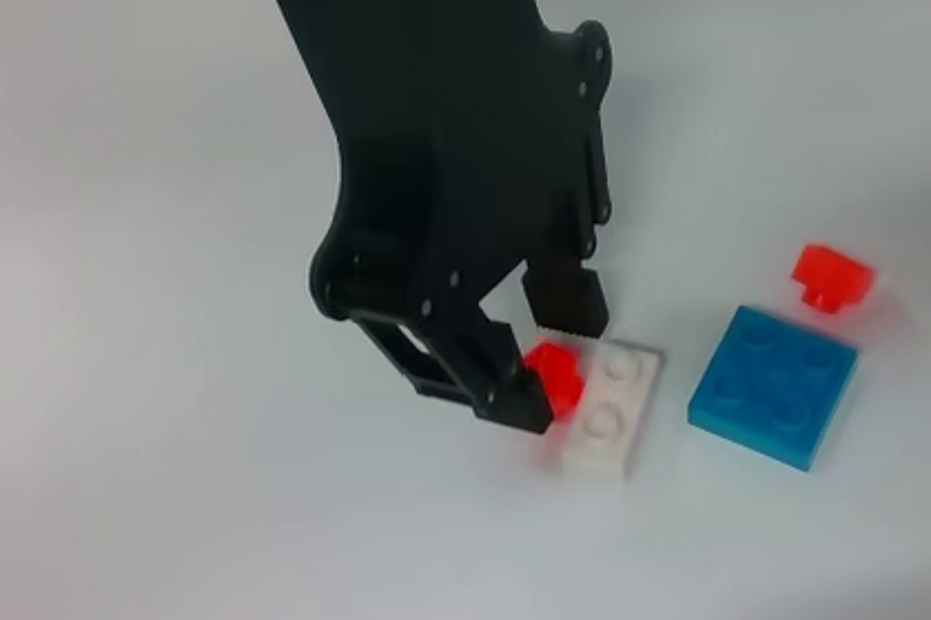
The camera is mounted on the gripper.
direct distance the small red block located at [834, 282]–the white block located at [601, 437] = 68 millimetres
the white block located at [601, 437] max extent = 33 millimetres
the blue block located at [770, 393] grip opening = 30 millimetres
